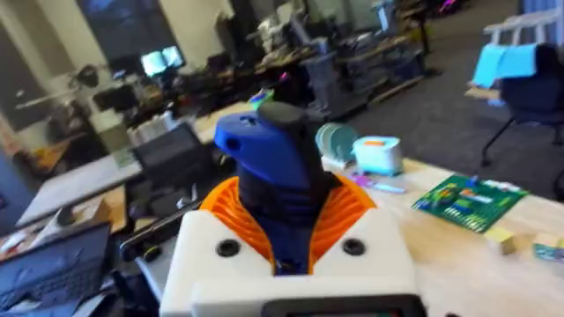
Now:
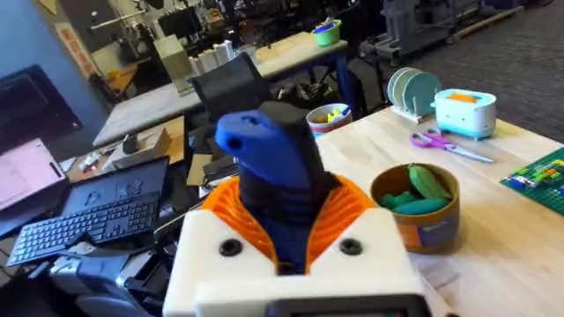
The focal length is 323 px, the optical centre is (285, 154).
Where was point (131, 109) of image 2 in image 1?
[64, 184]
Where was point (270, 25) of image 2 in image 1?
[208, 98]
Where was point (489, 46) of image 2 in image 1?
[401, 108]
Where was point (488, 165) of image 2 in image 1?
[401, 194]
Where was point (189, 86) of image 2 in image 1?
[128, 157]
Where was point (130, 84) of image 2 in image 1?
[60, 161]
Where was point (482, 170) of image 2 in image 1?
[398, 199]
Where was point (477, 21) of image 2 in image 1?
[389, 89]
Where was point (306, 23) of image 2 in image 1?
[242, 94]
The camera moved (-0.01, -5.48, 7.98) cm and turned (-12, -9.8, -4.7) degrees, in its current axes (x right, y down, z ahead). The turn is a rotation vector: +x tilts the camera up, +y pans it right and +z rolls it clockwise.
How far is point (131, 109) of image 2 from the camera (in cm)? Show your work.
In image 1: (64, 184)
Lens distortion: small
Without the rotation = (64, 184) rotated by (12, 9.8, 4.7) degrees = (137, 102)
Parallax in y = 102 - 109 = -7 px, too small to triangulate
Estimated depth: about 196.5 cm
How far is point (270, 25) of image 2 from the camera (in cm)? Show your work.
In image 1: (208, 98)
Lens distortion: small
Without the rotation = (208, 98) rotated by (12, 9.8, 4.7) degrees = (270, 23)
Parallax in y = 23 - 25 = -2 px, too small to triangulate
Estimated depth: about 345.7 cm
